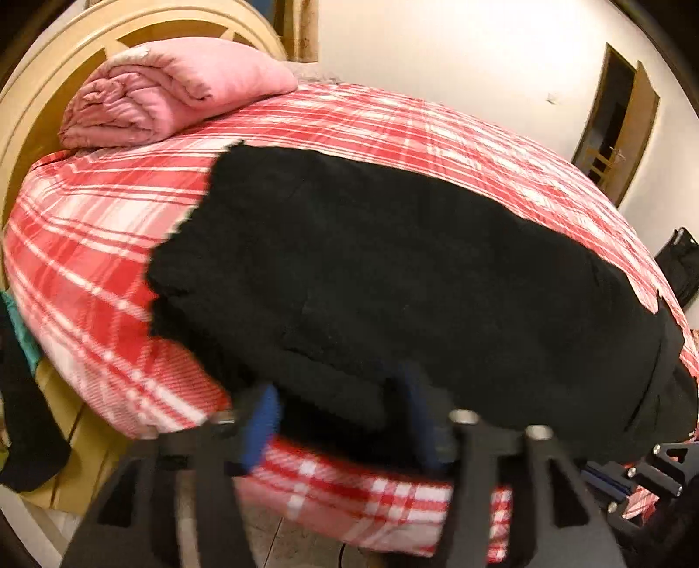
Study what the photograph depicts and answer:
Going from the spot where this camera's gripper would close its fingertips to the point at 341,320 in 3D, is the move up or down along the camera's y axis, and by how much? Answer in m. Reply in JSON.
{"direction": "up", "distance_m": 0.024}

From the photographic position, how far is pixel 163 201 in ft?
0.684

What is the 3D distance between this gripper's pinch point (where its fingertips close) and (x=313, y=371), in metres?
0.022

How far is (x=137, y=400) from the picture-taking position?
0.128 metres

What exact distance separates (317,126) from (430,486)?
0.488 m

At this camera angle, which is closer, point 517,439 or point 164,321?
point 517,439

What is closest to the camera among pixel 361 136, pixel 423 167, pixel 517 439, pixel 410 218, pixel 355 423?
pixel 517 439

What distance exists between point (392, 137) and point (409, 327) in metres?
0.390

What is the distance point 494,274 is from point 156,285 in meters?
0.211

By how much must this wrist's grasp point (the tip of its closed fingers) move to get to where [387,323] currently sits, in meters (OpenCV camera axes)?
(0.024, -0.022, 0.004)

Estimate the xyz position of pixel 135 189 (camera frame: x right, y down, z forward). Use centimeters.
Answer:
(-23.8, -12.6, 22.2)

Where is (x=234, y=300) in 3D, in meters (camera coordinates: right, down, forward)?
(-0.052, 0.001, 0.122)

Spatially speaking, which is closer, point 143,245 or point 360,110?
point 143,245

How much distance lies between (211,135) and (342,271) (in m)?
0.360

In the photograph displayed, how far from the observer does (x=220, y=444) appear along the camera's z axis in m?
0.062

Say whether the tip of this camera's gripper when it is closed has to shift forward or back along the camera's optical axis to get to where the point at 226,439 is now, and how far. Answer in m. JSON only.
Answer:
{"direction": "back", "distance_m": 0.066}

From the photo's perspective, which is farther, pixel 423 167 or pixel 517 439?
pixel 423 167

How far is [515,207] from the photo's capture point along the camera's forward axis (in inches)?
11.54

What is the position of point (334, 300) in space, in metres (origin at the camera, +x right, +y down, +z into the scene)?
(-0.004, 0.001, 0.135)

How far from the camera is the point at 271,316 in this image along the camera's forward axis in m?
0.123

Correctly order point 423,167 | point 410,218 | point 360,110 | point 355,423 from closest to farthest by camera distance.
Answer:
point 355,423
point 410,218
point 423,167
point 360,110

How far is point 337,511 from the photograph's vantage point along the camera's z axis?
0.106 metres

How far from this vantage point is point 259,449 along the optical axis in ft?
0.229

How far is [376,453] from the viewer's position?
0.110 meters

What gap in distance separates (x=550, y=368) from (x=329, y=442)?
0.143 metres

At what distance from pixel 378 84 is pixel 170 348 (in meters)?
2.072

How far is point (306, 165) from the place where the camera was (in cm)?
17.1
